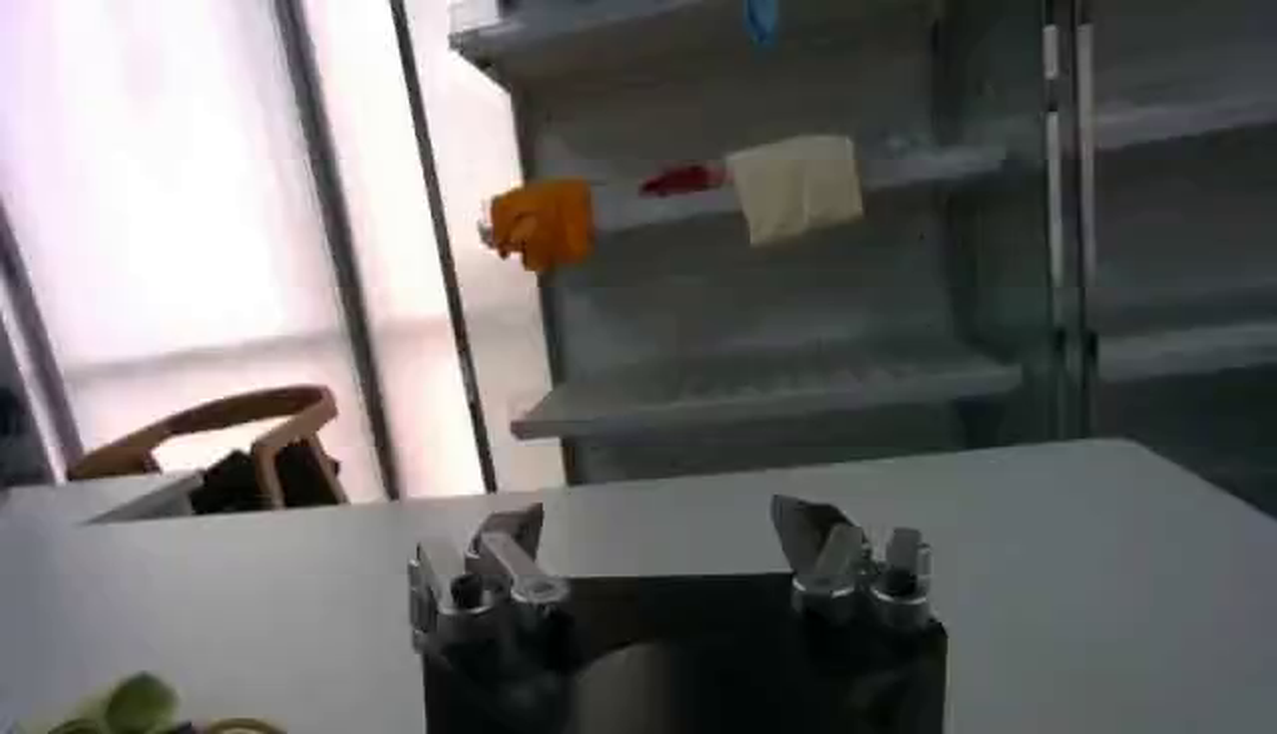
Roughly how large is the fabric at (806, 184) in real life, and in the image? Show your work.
Actual span ~ 18.9 cm
Endpoints: (741, 201), (857, 172)
Span in the image = sqrt((857 - 741)**2 + (201 - 172)**2) = 120 px
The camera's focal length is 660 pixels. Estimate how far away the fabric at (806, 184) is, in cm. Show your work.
Distance = focal length * actual span / span in the image = 660 * 18.9 / 120 = 103.9 cm
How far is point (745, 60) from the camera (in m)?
1.400
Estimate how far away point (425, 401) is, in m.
1.954
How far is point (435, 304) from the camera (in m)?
1.881
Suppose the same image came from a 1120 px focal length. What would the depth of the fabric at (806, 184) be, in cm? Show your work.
Distance = focal length * actual span / span in the image = 1120 * 18.9 / 120 = 176.4 cm
